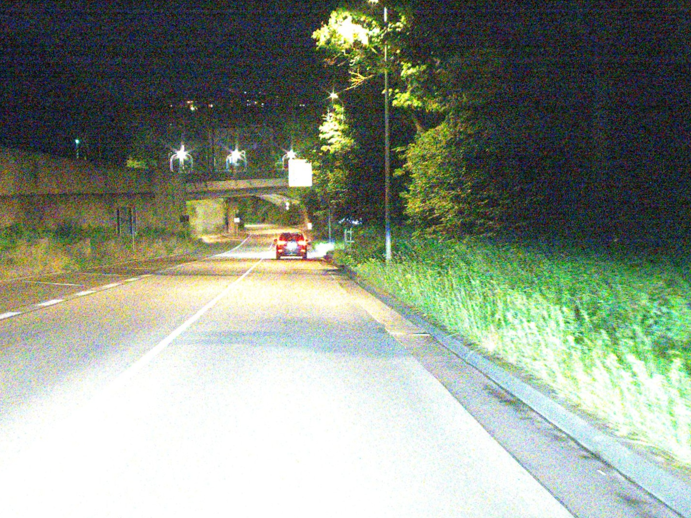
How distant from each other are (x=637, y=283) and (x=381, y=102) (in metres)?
38.0

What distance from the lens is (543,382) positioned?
15.3 meters

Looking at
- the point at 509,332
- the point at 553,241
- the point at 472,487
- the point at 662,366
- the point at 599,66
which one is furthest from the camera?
the point at 553,241

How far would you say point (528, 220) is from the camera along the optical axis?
1329 inches

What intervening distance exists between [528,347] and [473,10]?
18.4 meters

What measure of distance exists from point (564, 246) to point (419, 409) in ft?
50.9

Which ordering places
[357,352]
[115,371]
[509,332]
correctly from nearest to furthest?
[115,371] < [509,332] < [357,352]

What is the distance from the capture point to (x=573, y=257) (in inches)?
1126

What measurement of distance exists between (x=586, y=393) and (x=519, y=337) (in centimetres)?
419

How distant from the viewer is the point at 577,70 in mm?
27559

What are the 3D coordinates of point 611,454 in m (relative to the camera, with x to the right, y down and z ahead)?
(1.77, 1.29, 11.09)

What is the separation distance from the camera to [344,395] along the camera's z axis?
15716 millimetres

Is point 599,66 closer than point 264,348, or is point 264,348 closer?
point 264,348

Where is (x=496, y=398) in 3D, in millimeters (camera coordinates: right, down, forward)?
(1407, 1296, 15547)

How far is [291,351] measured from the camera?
2161 cm

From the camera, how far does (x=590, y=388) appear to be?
1307cm

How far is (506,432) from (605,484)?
2641 mm

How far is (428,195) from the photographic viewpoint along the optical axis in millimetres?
45073

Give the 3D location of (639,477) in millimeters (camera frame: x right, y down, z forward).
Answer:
(1801, 1331, 10222)

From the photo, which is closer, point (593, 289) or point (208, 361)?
point (208, 361)

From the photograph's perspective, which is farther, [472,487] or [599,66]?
[599,66]

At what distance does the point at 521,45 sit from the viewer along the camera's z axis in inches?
1173

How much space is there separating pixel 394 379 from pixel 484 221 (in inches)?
691
